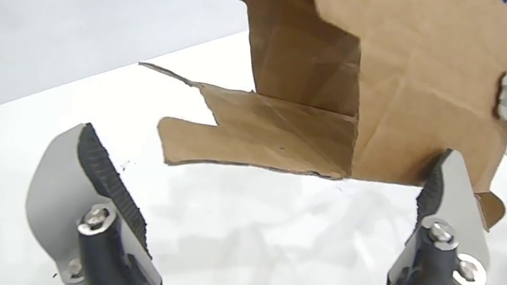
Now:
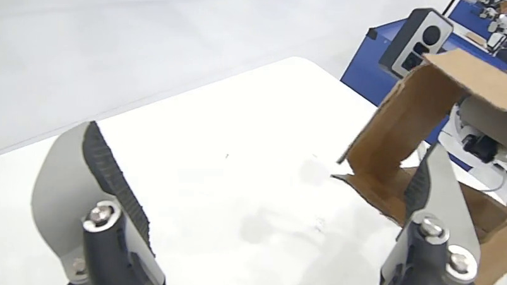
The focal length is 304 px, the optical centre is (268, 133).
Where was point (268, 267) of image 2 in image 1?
[290, 225]
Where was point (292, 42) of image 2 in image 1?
hidden
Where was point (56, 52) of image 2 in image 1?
[54, 11]
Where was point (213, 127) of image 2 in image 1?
[228, 82]
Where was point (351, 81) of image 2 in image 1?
hidden
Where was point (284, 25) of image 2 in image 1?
out of view
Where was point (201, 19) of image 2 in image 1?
out of view
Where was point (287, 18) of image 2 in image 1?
out of view
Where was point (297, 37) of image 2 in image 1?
out of view
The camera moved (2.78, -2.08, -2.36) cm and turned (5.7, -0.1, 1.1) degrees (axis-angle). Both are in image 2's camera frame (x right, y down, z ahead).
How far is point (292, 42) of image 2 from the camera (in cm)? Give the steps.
Same point in image 1: hidden, so can't triangulate
Depth by eye ≈ 263.0 cm
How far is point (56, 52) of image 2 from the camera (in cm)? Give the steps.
Same point in image 1: (54, 11)
Lens distortion: too large to triangulate
Depth by eye ≈ 150.6 cm
